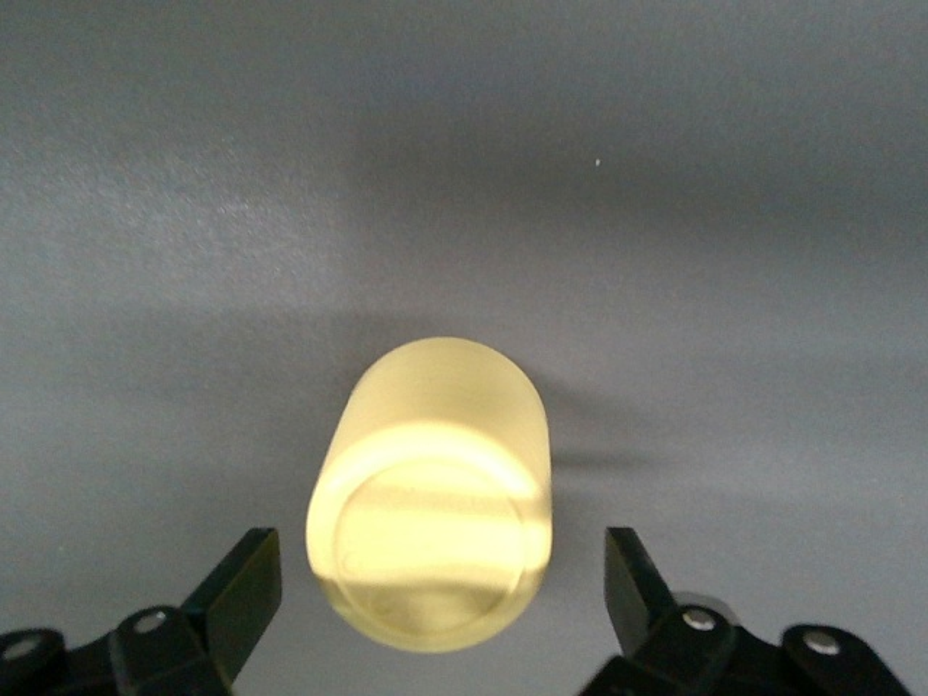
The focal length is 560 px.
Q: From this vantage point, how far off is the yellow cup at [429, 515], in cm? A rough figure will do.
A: 13cm.
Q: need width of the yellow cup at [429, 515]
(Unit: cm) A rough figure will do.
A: 6cm.
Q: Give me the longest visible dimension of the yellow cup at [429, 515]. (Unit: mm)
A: 94mm.
